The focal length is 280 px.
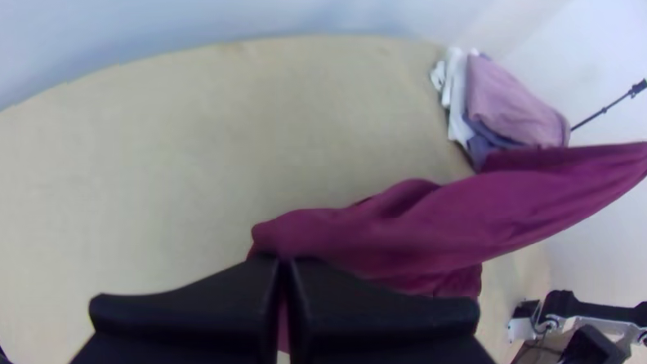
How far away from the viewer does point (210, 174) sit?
298mm

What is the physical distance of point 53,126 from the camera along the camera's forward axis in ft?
0.731

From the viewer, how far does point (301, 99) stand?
0.388m

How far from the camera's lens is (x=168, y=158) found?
28.2 centimetres

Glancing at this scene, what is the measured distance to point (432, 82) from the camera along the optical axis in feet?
1.834

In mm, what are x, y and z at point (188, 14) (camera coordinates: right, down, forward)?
(-184, -243, 317)

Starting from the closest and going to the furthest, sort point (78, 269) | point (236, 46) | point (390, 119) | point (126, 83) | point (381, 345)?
point (381, 345) < point (78, 269) < point (126, 83) < point (236, 46) < point (390, 119)

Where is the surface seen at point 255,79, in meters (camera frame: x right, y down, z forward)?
(-0.092, -0.144, 0.368)

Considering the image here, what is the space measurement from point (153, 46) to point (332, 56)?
293 millimetres

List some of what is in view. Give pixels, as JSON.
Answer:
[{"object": "shirt", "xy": [433, 222]}]

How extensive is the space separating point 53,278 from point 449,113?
2.205ft

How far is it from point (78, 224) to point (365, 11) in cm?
62.7

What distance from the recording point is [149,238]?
0.246 m

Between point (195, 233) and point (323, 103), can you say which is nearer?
point (195, 233)

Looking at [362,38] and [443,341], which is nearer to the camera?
[443,341]

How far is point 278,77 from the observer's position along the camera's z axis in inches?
15.20

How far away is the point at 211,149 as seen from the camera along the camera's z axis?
308 mm

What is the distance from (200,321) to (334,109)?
0.391 m
